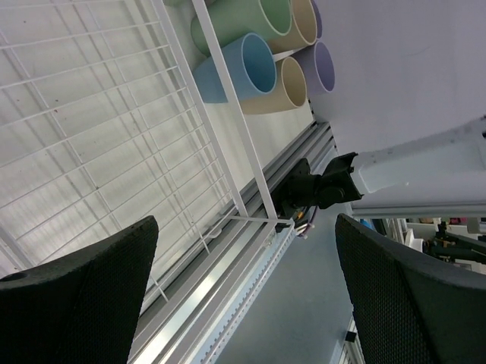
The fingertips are 21.9 centimetres off the table.
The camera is 31.3 centimetres above the table.
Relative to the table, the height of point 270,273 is 0.0 centimetres.
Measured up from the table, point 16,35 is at 0.0 centimetres.
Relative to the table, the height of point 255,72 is 7.8 centimetres.
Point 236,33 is 8.2 centimetres above the table.
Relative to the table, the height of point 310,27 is 12.0 centimetres.
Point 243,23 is 9.9 centimetres above the table.
